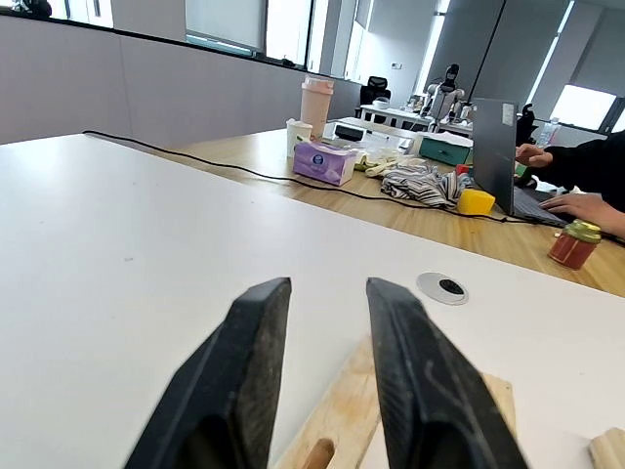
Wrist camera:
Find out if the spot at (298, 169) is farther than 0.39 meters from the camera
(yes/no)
yes
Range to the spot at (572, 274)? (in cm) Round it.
That's 45 centimeters.
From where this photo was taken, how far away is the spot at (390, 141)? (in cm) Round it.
The spot at (390, 141) sits about 116 centimeters away.
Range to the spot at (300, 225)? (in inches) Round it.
Looks like 16 inches.
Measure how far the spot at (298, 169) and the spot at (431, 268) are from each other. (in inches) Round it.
Around 16 inches.
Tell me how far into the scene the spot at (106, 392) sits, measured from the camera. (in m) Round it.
About 0.18 meters.
